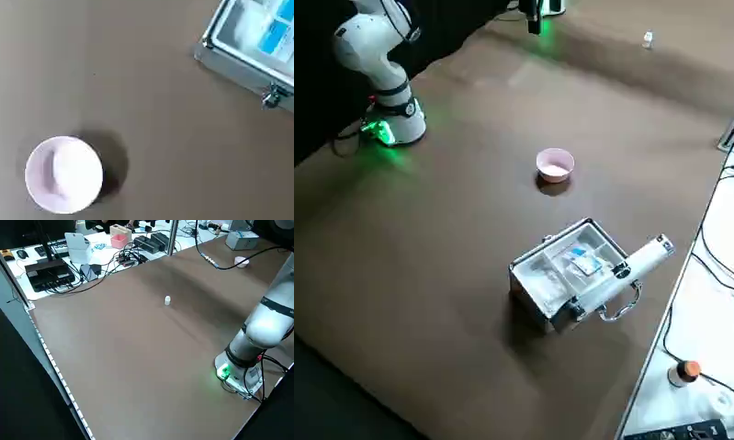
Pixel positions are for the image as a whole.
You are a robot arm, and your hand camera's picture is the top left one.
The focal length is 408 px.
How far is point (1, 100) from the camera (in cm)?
66.1
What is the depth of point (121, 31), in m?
0.65
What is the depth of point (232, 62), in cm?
55.1
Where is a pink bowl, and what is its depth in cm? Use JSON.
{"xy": [65, 175], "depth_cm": 66.5}
